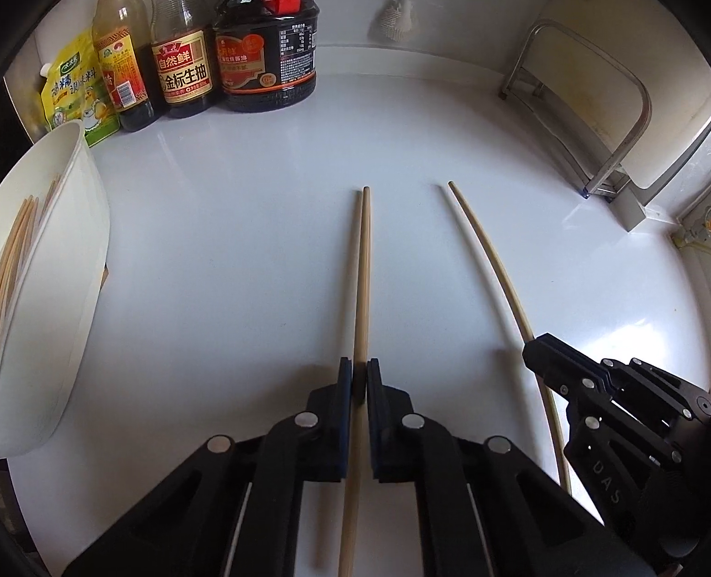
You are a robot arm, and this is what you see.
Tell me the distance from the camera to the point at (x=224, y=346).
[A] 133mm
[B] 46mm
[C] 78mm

[A]

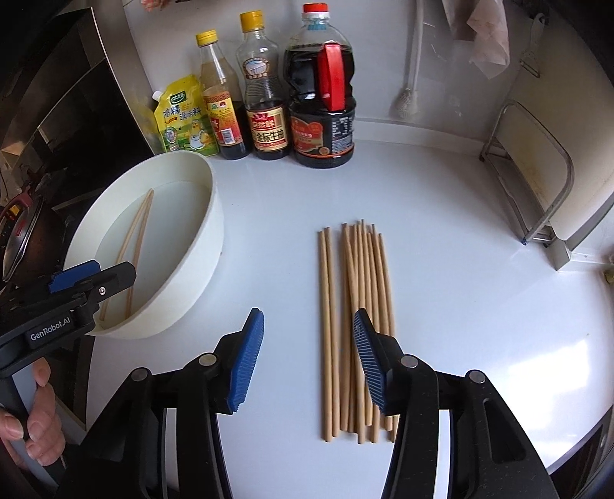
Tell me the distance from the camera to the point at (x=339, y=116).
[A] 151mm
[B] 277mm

[B]

